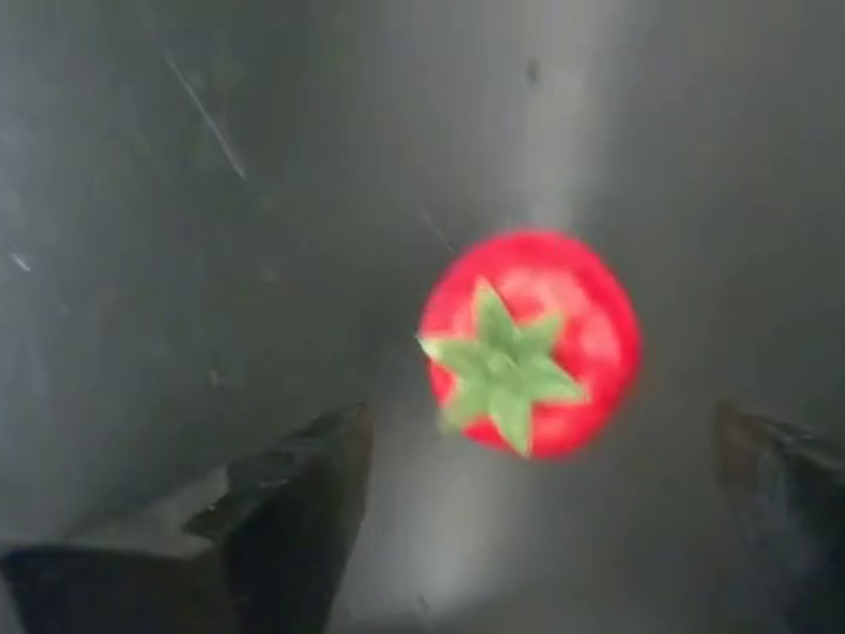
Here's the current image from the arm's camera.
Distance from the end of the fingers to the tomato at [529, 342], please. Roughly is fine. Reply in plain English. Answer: Close to 5 cm.
